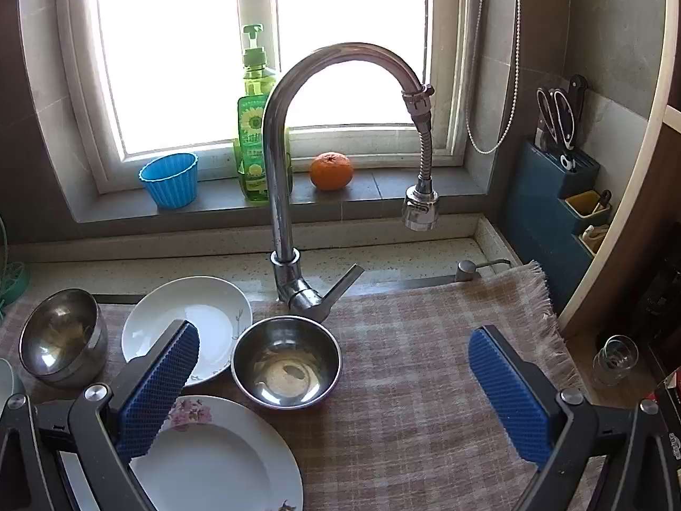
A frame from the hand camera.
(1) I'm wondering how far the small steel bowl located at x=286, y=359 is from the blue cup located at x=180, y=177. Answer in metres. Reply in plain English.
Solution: Measured point to point, the blue cup located at x=180, y=177 and the small steel bowl located at x=286, y=359 are 0.345 m apart.
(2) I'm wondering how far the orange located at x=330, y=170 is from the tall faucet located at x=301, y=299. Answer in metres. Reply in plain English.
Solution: Measured point to point, the tall faucet located at x=301, y=299 and the orange located at x=330, y=170 are 0.236 m apart.
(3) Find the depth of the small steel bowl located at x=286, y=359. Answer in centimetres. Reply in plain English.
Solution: The camera is separated from the small steel bowl located at x=286, y=359 by 34.1 cm.
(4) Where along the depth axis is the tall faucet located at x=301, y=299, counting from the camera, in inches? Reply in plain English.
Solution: The camera is separated from the tall faucet located at x=301, y=299 by 15.1 in.
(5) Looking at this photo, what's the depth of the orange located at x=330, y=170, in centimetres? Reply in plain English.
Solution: Seen from the camera, the orange located at x=330, y=170 lies at a depth of 53.0 cm.
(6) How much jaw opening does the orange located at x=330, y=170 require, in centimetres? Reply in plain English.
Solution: Measured across, the orange located at x=330, y=170 comes to 7.3 cm.
